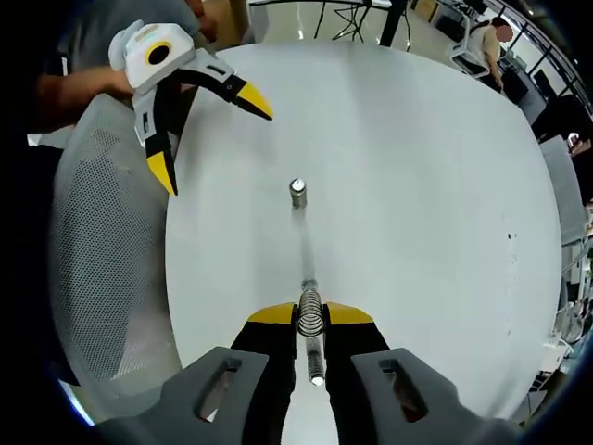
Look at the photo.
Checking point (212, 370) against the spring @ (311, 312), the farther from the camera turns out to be the spring @ (311, 312).
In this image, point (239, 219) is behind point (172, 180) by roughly 0.066 metres.
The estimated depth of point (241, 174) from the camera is 0.235 metres.
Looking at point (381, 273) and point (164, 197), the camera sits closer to point (381, 273).
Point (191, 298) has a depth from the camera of 0.201 metres.
